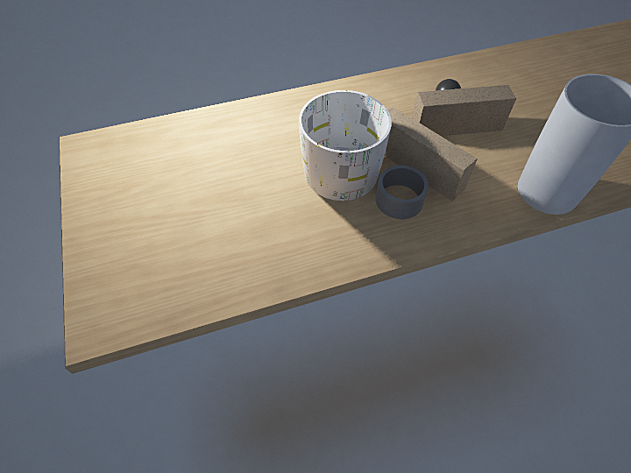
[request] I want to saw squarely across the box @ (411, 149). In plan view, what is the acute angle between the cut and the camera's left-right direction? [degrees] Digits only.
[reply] 45
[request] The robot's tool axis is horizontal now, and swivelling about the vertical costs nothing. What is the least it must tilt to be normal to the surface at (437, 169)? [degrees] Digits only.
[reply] 0
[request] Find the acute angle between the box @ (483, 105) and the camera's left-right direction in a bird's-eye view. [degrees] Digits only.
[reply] 8
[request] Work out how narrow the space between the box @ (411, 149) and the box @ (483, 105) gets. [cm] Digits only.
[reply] 4.5
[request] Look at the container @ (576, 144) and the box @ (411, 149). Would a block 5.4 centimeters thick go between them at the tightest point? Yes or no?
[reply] yes
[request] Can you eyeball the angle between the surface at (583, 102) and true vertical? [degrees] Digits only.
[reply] 0
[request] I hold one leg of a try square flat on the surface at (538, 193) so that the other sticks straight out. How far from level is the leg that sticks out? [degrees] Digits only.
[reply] 3
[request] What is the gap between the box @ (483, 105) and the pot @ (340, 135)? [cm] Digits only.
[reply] 10.9
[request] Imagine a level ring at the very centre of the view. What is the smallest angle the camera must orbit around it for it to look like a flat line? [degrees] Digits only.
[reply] 55
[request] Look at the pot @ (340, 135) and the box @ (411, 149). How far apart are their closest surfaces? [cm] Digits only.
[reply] 1.8
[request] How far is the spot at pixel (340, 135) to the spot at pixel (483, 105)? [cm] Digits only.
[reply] 29.2
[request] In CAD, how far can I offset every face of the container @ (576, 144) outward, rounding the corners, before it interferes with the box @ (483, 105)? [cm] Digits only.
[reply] 11.6
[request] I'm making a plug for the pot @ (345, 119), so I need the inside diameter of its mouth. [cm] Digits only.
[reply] 15.3
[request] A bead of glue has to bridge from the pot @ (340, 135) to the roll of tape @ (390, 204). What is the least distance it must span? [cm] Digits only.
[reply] 0.7
